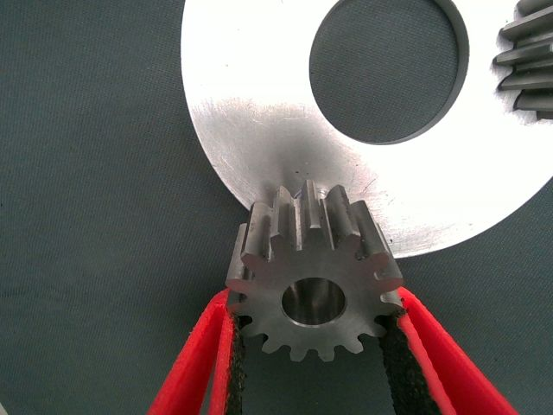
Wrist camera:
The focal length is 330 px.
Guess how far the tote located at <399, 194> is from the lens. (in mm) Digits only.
not visible
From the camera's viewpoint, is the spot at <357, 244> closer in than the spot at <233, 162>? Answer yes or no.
yes
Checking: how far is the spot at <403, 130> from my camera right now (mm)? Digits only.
117
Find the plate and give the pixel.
<259, 121>
